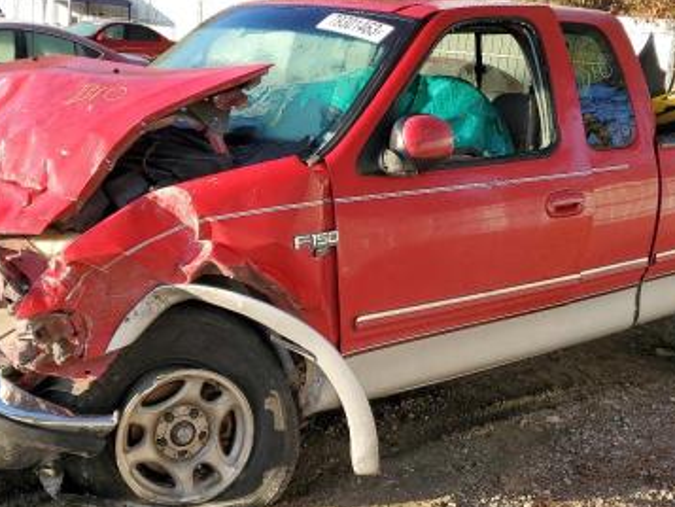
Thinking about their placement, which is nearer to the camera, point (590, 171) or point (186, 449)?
point (186, 449)

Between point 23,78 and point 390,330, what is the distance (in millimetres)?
1756

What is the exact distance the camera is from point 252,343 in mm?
3649

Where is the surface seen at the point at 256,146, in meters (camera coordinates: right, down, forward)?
(-0.31, -0.41, 3.93)

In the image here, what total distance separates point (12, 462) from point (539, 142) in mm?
2597

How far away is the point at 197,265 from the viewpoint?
3.43 m

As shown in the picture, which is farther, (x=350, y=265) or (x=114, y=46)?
(x=114, y=46)

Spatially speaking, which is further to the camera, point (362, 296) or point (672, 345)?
point (672, 345)

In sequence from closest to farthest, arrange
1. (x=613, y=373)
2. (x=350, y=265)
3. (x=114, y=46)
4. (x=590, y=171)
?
(x=350, y=265)
(x=590, y=171)
(x=613, y=373)
(x=114, y=46)

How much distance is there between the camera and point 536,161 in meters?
4.46

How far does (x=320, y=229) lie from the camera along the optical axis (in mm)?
3716

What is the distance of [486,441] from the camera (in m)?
4.72

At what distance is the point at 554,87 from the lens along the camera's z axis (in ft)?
15.2

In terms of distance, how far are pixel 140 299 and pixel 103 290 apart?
0.44 ft

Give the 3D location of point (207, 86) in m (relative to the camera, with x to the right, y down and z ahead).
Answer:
(-0.46, -0.59, 3.61)

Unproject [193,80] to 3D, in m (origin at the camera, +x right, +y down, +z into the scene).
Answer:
(-0.52, -0.63, 3.71)

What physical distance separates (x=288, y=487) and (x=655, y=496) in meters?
1.59

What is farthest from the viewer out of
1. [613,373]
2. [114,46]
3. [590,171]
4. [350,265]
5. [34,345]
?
[114,46]

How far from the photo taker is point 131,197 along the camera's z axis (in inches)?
137

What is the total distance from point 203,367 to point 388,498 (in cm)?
105

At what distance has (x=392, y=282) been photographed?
3966mm

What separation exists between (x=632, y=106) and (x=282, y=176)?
2172mm

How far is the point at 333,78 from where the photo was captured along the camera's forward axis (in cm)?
413
